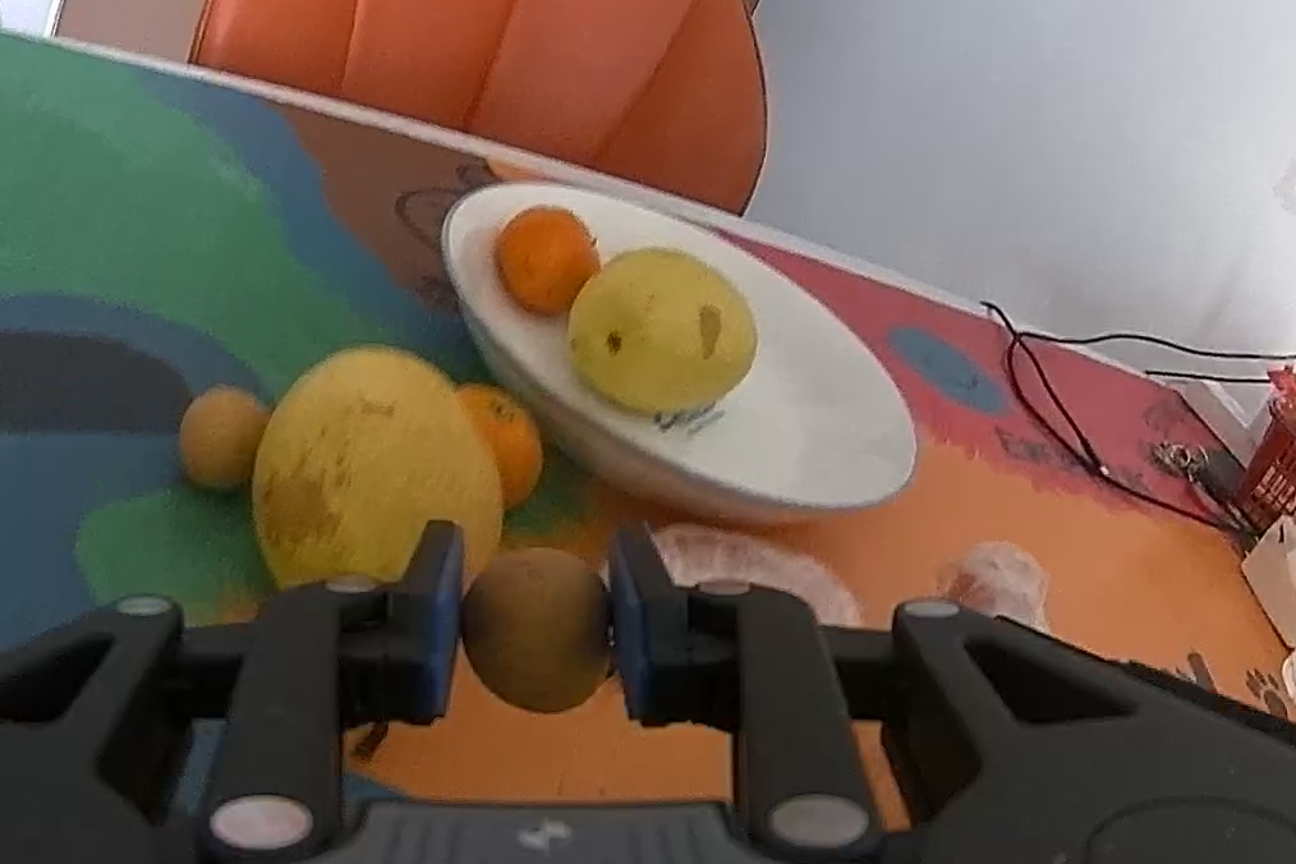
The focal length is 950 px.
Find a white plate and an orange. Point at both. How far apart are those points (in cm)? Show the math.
White plate: at (818, 433), depth ≈ 37.9 cm
Orange: at (548, 254), depth ≈ 36.8 cm
Difference across the image ≈ 13.3 cm
Depth difference = 37.9 − 36.8 = 1.1 cm
Straight-line distance = √(difference across the image² + depth difference²) = √(13.3² + 1.1²) = 13.3 cm
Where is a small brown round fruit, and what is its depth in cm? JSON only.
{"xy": [534, 617], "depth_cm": 12.5}
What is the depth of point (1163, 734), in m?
0.06
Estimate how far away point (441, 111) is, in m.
0.79
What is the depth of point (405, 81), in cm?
75.9
